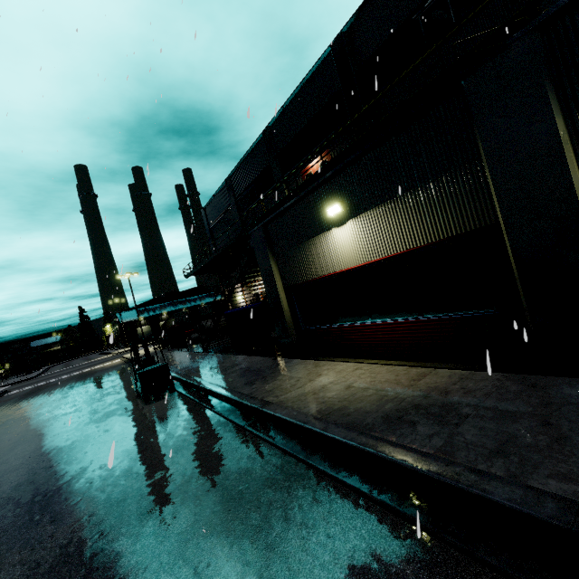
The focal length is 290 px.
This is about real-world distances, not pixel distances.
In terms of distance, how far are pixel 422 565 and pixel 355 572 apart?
0.56 metres

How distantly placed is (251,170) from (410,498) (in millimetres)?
26028

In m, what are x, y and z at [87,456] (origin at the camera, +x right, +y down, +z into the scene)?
(-4.76, 3.93, 6.82)

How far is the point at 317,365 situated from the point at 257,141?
69.3ft

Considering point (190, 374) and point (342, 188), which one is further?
point (190, 374)

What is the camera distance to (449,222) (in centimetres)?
559

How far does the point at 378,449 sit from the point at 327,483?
79 centimetres

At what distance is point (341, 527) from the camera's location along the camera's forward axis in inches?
117

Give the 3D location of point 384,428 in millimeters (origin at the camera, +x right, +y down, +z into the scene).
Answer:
(1360, 1979, 4125)

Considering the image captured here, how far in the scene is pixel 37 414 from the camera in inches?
544

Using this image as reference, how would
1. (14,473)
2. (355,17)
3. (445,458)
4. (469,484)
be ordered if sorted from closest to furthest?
(469,484)
(445,458)
(14,473)
(355,17)

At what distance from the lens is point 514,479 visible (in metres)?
2.68

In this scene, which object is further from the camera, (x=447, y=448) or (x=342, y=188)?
(x=342, y=188)

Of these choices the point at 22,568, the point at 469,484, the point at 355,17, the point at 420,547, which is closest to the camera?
the point at 420,547

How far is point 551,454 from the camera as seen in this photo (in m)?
2.86

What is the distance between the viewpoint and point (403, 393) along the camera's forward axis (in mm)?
5090

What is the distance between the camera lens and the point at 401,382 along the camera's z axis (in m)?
5.59

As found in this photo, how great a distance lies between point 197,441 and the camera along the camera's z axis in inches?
236

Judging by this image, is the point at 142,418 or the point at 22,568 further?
the point at 142,418

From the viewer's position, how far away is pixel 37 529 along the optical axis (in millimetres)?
4391

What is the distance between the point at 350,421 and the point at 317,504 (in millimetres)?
1433

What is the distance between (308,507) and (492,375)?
12.1 feet

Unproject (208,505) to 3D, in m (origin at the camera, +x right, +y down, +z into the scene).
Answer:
(-1.09, 2.91, 3.90)
